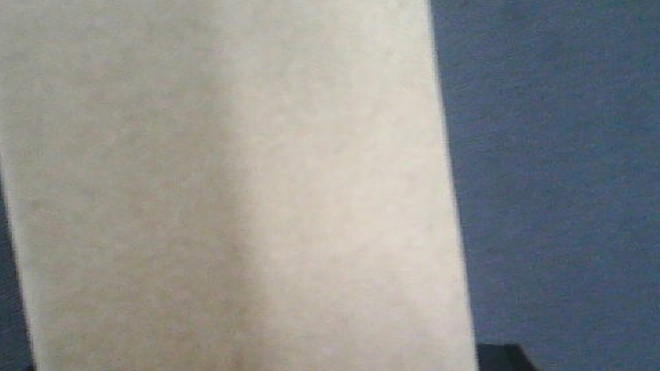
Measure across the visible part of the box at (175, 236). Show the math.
True size ≈ 5.3 cm
Edge pixels: (17, 258), (453, 200)
Size in the image = √((453 - 17)² + (258 - 200)²) = 440 px
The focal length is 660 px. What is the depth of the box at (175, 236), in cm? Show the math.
Distance from the camera = focal length · true size / size in the image = 660 · 5.3 / 440 = 8.0 cm
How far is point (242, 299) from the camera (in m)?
0.080
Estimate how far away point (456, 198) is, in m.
0.273
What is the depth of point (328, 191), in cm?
8.1
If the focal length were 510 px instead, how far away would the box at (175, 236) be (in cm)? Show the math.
Distance from the camera = focal length · true size / size in the image = 510 · 5.3 / 440 = 6.1 cm
